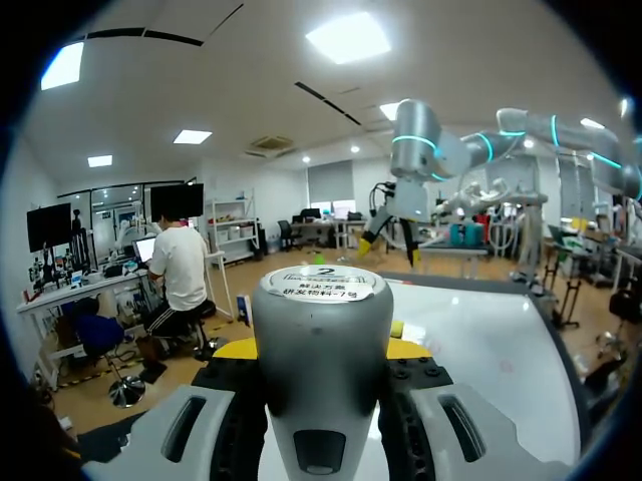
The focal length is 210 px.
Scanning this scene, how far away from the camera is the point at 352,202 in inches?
220.72

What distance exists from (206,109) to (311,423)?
3.320m

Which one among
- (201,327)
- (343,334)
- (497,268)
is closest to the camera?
(343,334)

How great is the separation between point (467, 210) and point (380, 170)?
13.482ft

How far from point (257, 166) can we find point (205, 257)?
4.251 m

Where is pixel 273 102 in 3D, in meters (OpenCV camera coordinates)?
(-0.733, -2.015, 2.373)

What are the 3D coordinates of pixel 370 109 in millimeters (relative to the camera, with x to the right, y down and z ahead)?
(689, -2161, 2755)

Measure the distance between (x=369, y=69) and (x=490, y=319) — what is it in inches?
99.99

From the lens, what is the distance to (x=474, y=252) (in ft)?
4.201

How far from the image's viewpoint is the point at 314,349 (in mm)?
61

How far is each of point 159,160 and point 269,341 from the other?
5.382 metres

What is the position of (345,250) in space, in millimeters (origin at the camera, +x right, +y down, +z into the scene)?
(460, 45, 5095)

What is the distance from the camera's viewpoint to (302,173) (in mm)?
6117

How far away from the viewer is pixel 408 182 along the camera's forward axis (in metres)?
0.401

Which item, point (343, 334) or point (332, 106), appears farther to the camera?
point (332, 106)

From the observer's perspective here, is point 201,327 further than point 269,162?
No

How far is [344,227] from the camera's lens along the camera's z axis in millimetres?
5261

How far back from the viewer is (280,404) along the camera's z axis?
6.6cm

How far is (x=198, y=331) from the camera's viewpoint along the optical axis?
1382 mm

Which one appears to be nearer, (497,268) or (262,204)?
(497,268)

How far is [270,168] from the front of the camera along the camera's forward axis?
5.325 m

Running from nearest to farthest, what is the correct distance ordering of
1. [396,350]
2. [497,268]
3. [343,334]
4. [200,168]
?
[343,334], [396,350], [497,268], [200,168]

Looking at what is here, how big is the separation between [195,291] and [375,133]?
13.095ft
